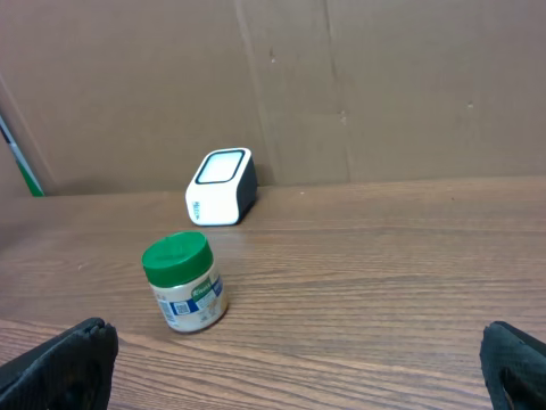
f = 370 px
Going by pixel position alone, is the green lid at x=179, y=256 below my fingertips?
No

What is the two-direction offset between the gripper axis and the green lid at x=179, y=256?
Left: 122 mm, down: 120 mm

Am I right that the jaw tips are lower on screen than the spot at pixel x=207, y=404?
No

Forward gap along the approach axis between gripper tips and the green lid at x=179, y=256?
225 mm

